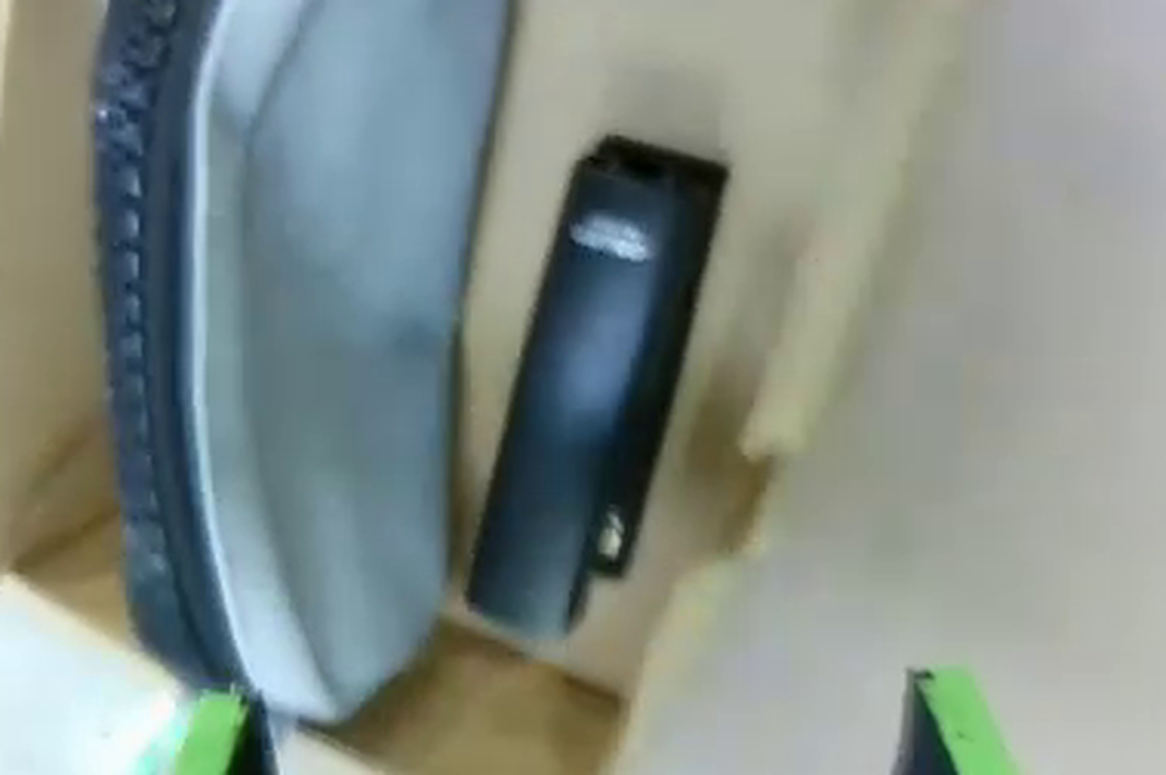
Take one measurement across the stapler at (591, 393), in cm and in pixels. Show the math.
Actual size ≈ 3.5 cm
Edges: (519, 375), (671, 413)
Size in the image = √((671 − 519)² + (413 − 375)²) = 157 px
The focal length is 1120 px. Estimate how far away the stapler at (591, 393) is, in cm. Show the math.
Distance from the camera = focal length × actual size / size in the image = 1120 × 3.5 / 157 = 25.0 cm
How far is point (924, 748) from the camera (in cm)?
12.2
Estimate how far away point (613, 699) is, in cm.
32.7
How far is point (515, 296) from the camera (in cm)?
29.1
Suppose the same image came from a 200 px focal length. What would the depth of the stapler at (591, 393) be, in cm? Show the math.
Distance from the camera = focal length × actual size / size in the image = 200 × 3.5 / 157 = 4.5 cm
